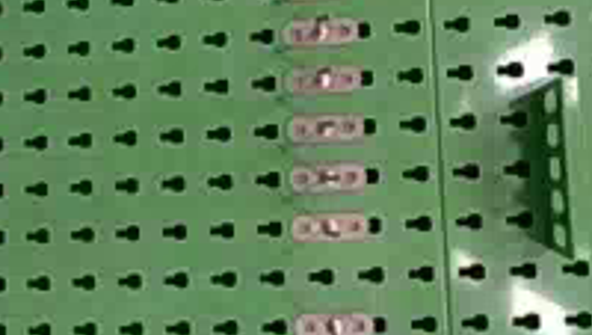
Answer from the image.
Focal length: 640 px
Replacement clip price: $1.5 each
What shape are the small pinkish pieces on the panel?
They are flat, elongated strips with rounded ends.
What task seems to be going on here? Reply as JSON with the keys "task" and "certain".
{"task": "placing or removing small pinkish pieces on a slotted panel", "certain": false}
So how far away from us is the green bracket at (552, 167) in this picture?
61.6 centimeters
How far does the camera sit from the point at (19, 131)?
68.0 centimeters
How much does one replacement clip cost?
$1.5
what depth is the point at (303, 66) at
66.5 centimeters
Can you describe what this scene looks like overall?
A green panel is covered with rows of dark keyhole-shaped slots. A column of small pinkish pieces runs down the panel, with a gap near the bottom. A dark green part with holes in it sticks out on the right, near some bright patches of glare.
